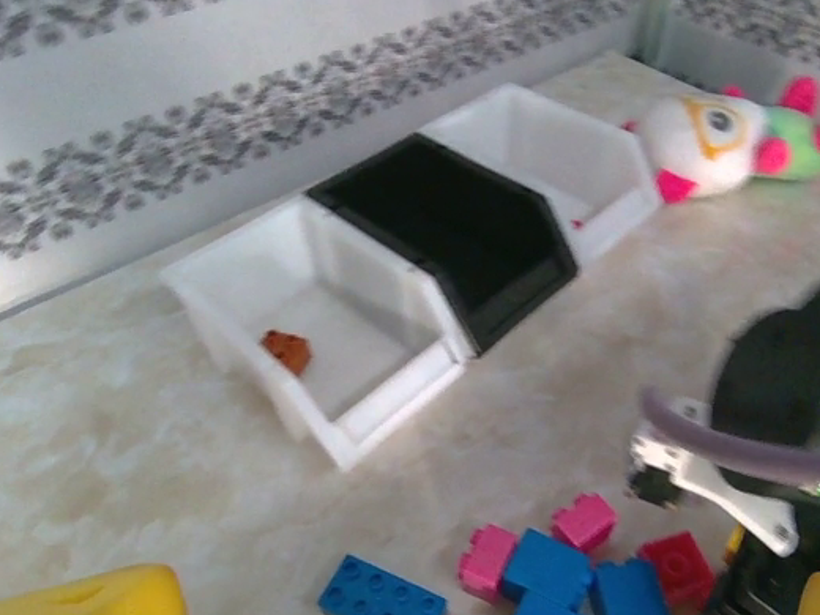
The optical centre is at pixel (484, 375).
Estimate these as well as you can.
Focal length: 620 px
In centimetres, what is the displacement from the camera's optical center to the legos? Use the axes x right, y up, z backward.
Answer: (3.5, -11.7, -32.3)
